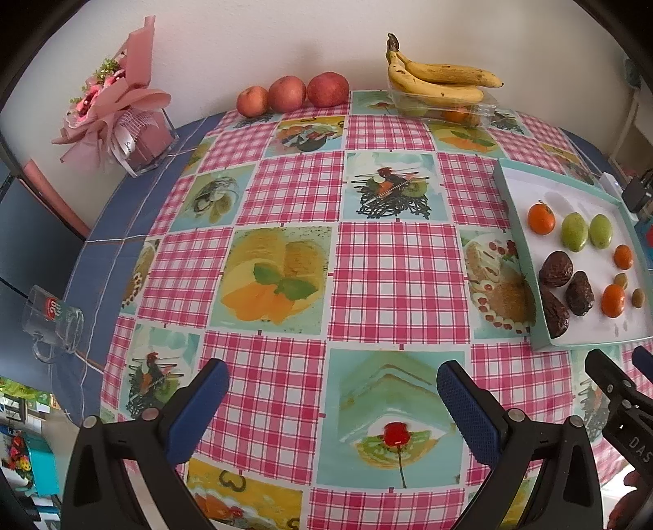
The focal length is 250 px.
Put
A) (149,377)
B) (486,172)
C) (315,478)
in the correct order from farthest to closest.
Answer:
(486,172), (149,377), (315,478)

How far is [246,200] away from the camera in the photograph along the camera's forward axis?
289mm

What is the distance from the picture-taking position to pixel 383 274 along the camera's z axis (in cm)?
22.0

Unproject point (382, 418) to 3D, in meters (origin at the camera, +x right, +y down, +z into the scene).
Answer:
(0.039, 0.099, 0.168)

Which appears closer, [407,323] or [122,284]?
[407,323]

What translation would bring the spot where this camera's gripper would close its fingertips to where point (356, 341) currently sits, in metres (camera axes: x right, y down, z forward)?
(0.021, 0.009, 0.068)

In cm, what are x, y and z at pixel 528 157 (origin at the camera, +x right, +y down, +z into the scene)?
(30.2, -19.8, 25.6)

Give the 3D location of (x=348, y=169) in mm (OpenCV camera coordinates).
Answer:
(22, -144, 284)

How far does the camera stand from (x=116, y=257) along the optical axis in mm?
298

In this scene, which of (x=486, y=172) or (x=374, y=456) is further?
(x=486, y=172)

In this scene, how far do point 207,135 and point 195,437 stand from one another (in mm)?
531

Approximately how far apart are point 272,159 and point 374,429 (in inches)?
13.54

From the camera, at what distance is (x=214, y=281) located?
24.3cm

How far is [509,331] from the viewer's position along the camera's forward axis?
0.180 m

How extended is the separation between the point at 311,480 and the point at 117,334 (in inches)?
11.44

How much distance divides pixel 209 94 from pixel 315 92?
0.291 metres

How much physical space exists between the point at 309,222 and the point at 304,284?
72 mm

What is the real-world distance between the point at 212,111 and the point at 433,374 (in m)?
0.679

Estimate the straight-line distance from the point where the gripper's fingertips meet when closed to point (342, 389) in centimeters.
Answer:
6.9

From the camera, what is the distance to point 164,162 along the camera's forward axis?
395 millimetres

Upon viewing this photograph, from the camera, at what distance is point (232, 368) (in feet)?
0.660

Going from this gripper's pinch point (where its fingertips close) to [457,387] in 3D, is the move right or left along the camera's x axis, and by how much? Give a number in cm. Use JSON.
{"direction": "right", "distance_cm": 4.9}

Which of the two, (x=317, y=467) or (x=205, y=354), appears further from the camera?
(x=205, y=354)

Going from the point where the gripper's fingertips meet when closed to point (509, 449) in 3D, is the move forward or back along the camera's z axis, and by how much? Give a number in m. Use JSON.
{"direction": "back", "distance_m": 0.085}

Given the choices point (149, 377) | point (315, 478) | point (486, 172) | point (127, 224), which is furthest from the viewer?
point (127, 224)

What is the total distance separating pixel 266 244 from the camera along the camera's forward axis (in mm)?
253

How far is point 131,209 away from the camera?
1.136 ft
